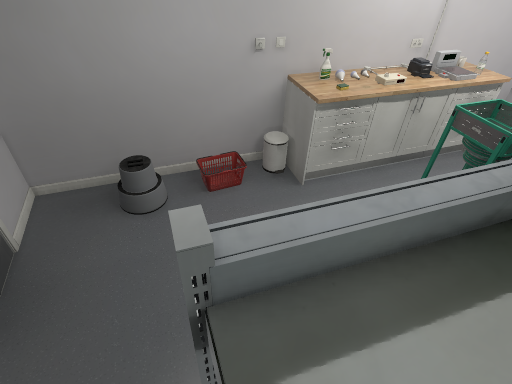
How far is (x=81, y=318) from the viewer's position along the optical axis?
1.94 metres

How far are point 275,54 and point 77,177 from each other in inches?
84.50

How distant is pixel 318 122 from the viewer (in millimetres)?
2700

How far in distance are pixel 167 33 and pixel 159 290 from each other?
1931mm

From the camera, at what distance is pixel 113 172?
9.723ft

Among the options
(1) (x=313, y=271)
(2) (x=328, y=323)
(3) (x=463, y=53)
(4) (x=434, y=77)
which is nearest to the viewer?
(2) (x=328, y=323)

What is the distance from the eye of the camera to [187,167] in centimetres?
319.1

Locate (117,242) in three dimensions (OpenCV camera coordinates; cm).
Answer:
(-109.2, 39.8, 243.6)

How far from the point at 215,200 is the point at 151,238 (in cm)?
67.4

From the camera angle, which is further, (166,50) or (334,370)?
(166,50)

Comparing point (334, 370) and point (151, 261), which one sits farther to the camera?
point (151, 261)

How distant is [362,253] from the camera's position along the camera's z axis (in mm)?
341

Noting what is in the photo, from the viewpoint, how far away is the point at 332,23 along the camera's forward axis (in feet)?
9.18

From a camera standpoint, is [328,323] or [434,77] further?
[434,77]

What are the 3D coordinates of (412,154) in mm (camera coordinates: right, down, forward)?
(1768, -424, 3490)

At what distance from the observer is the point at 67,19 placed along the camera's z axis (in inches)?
84.63

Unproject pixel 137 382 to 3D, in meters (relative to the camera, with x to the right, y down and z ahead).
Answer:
(-0.643, 1.033, 1.675)

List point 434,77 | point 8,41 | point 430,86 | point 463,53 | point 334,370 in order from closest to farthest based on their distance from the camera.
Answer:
1. point 334,370
2. point 8,41
3. point 430,86
4. point 434,77
5. point 463,53

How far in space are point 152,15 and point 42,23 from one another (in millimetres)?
734

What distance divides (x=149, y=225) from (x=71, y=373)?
115.2 centimetres

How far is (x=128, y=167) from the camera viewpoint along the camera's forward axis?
8.942 feet

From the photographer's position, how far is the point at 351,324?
0.29 meters

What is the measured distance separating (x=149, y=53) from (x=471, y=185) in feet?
8.49
